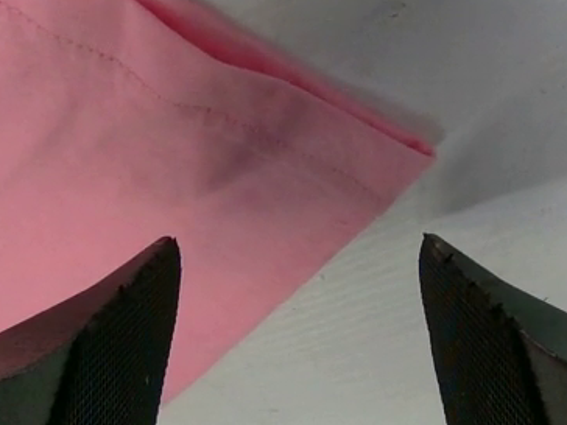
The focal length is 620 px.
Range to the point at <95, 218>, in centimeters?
Somewhere near 17.4 centimeters.

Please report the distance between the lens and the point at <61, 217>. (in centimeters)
The depth is 17.5 centimeters.

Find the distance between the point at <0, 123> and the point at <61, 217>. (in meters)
It comes to 0.033 meters.

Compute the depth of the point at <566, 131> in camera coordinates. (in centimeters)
Depth: 13.1 centimeters.

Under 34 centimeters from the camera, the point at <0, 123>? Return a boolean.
true

